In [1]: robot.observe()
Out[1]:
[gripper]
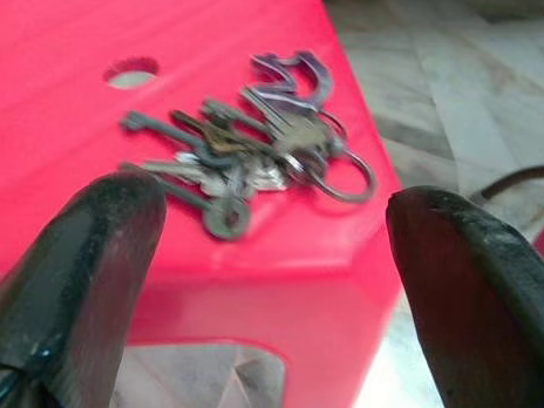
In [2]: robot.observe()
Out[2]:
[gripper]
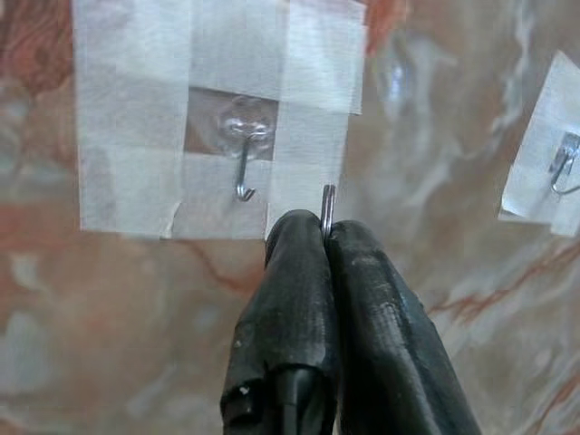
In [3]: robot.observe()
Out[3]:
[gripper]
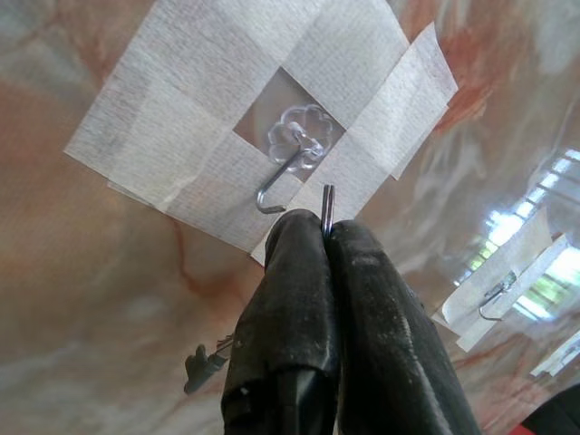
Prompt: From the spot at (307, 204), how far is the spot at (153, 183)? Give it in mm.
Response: approximately 55 mm

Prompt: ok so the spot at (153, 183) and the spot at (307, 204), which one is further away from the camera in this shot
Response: the spot at (307, 204)

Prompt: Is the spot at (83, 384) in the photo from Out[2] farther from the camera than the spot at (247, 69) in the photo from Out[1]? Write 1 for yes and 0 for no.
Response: 0

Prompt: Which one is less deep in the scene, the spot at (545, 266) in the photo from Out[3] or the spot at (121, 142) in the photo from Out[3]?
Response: the spot at (121, 142) in the photo from Out[3]

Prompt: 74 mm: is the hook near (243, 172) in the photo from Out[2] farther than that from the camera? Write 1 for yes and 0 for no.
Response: 1

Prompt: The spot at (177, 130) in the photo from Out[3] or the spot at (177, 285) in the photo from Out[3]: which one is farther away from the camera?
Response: the spot at (177, 285) in the photo from Out[3]

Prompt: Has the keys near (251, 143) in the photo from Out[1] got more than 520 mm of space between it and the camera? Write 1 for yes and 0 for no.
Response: 0

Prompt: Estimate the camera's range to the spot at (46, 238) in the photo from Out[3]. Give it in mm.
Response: approximately 103 mm

